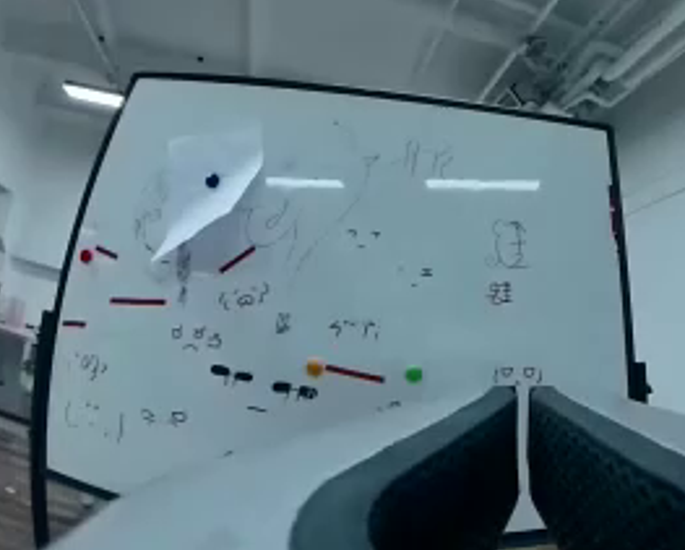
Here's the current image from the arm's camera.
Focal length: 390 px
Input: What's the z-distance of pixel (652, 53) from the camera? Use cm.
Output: Looks like 151.5 centimeters.
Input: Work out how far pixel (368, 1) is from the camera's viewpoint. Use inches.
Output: Approximately 97.2 inches.
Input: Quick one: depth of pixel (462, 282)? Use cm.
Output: The camera is 73.5 centimeters from pixel (462, 282).
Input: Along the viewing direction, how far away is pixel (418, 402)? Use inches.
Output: Around 27.9 inches.
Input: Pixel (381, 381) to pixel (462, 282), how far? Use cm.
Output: About 23.5 centimeters, straight-line.
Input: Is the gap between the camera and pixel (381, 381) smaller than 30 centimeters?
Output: No
